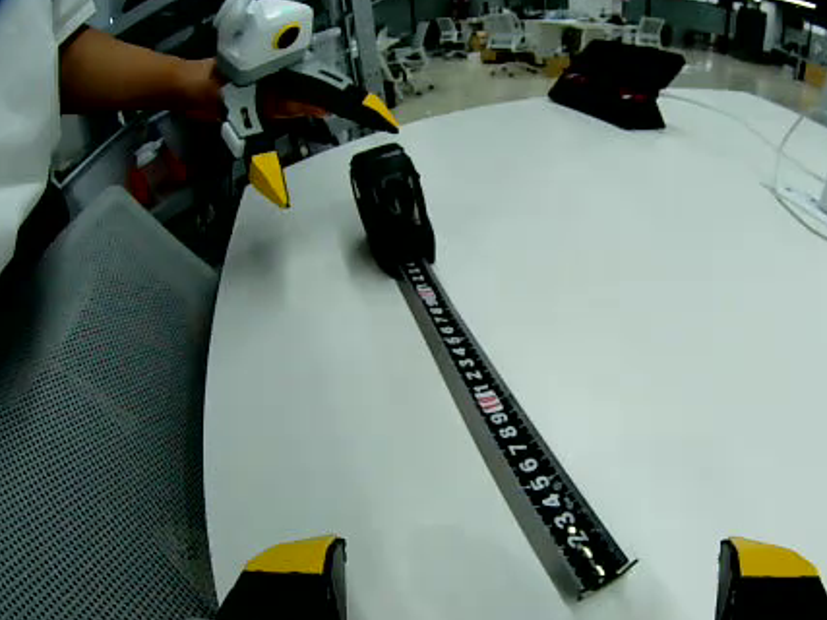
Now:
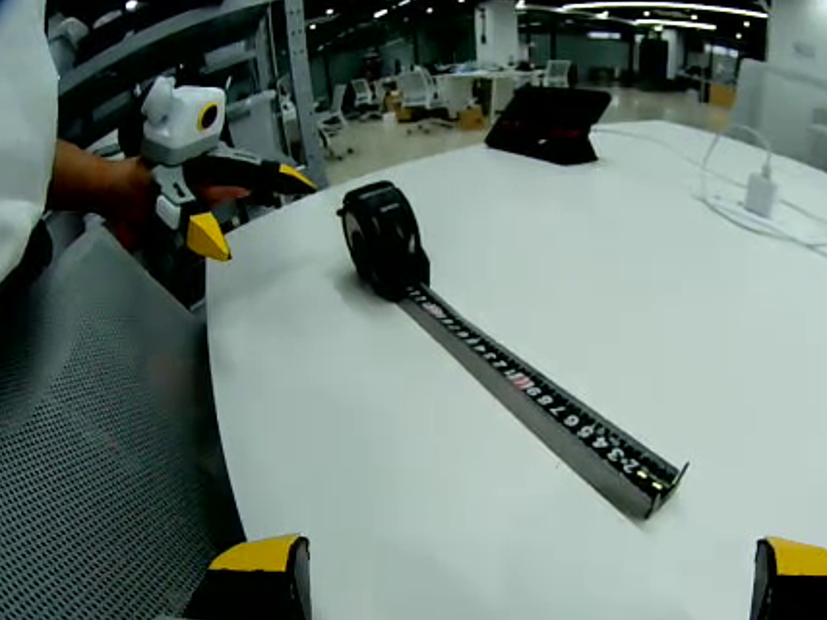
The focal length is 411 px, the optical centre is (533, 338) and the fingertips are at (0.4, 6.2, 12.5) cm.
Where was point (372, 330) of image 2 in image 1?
[366, 309]
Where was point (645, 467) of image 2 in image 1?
[592, 546]
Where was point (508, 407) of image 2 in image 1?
[470, 430]
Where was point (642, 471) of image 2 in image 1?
[587, 549]
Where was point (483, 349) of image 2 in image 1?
[462, 353]
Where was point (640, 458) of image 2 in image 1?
[591, 532]
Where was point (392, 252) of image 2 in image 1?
[395, 223]
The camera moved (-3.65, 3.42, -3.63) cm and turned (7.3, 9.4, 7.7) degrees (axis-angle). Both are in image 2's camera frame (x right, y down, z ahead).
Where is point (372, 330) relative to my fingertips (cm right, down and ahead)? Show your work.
In image 1: (366, 309)
Lens distortion: small
Without the rotation = (366, 309) rotated by (-7.3, -9.4, -7.7) degrees = (282, 391)
Shift in x = 282 − 372 = -90 px
Pixels from centre = 282 − 533 = -251 px
Depth = (focal length × move right − pixels from centre × move ahead) / shift = (411 × (-3.65) − (-251) × (-3.63)) / (-90) = (-1500.15 − 911.13) / (-90) = -2411.28 / (-90) = 26.8 cm
Right of the camera ≈ -11.1 cm
Down from the camera ≈ -0.6 cm
From the fingertips = (right, down, depth) − fingertips = (-11.1, -0.6, 26.8) − (0.4, 6.2, 12.5) = (-11.5, -6.8, 14.3) cm
Between the fingers? no
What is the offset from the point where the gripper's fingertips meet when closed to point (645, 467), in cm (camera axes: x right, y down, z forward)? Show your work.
In image 1: (592, 546)
Lens distortion: significant, but it mostly cancels in the depth
Without the rotation = (592, 546) rotated by (-7.3, -9.4, -7.7) degrees = (559, 606)
Shift in y = 606 − 467 = 139 px
Pixels from centre = 606 − 338 = 268 px
Depth = (focal length × move down − pixels from centre × move ahead) / shift = (411 × 3.42 − 268 × (-3.63)) / 139 = (1405.62 − (-972.84)) / 139 = 2378.46 / 139 = 17.1 cm
Right of the camera ≈ 5.0 cm
Down from the camera ≈ 5.7 cm
From the fingertips = (right, down, depth) − fingertips = (5.0, 5.7, 17.1) − (0.4, 6.2, 12.5) = (4.6, -0.5, 4.6) cm
Between the fingers? no
